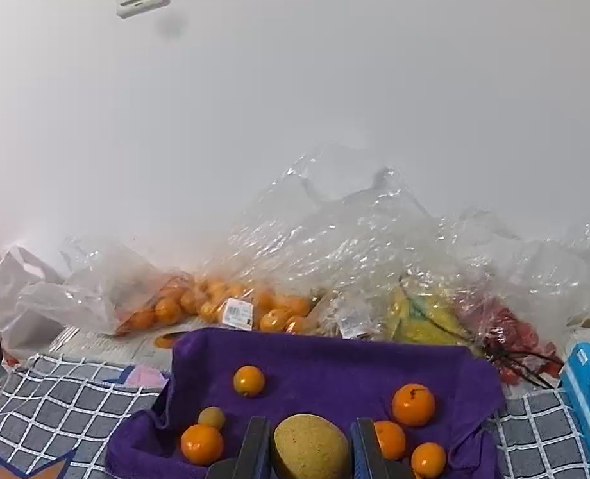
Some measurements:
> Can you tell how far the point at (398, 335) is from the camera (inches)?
Roughly 18.0 in.
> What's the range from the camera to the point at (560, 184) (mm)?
Roughly 474 mm.
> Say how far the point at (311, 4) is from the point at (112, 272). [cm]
Roughly 43.1 cm.
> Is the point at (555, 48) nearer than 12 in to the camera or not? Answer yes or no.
No.
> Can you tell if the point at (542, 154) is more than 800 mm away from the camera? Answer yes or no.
No.
